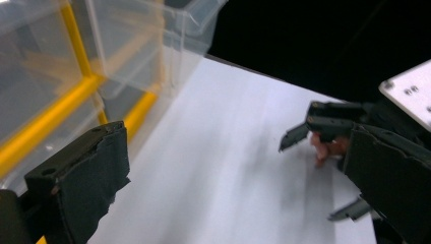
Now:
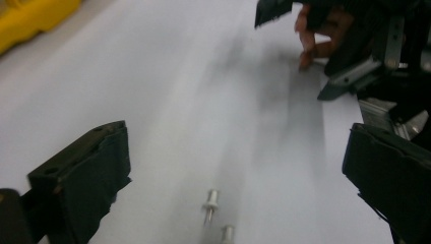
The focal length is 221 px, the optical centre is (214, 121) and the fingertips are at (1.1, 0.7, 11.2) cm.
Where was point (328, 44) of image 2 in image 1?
[340, 146]
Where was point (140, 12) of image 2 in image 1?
[187, 119]
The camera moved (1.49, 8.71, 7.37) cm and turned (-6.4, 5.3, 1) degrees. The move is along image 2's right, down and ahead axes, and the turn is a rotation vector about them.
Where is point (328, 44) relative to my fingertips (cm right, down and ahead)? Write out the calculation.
Match in image 1: (340, 146)
Lens distortion: small
Corrected for the turn = (340, 146) rotated by (6.4, -5.3, -1) degrees = (314, 119)
Shift in y = 119 - 44 = 75 px
Pixels from centre = 119 - 121 = -2 px
Depth = (focal length * move down - pixels from centre * move ahead) / shift = (221 * 8.71 - (-2) * 7.37) / 75 = (1924.91 - (-14.74)) / 75 = 1939.65 / 75 = 25.9 cm
Right of the camera ≈ 13.5 cm
Down from the camera ≈ -9.2 cm
From the fingertips = (right, down, depth) - fingertips = (13.5, -9.2, 25.9) - (1.1, 0.7, 11.2) = (12.4, -9.9, 14.7) cm
Between the fingers? no
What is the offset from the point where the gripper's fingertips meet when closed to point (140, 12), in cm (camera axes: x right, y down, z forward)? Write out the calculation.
Match in image 1: (187, 119)
Lens distortion: small
Corrected for the turn = (187, 119) rotated by (6.4, -5.3, -1) degrees = (165, 95)
Shift in y = 95 - 12 = 83 px
Pixels from centre = 95 - 121 = -26 px
Depth = (focal length * move down - pixels from centre * move ahead) / shift = (221 * 8.71 - (-26) * 7.37) / 83 = (1924.91 - (-191.62)) / 83 = 2116.53 / 83 = 25.5 cm
Right of the camera ≈ -8.6 cm
Down from the camera ≈ -12.8 cm
From the fingertips = (right, down, depth) - fingertips = (-8.6, -12.8, 25.5) - (1.1, 0.7, 11.2) = (-9.7, -13.5, 14.3) cm
Between the fingers? no
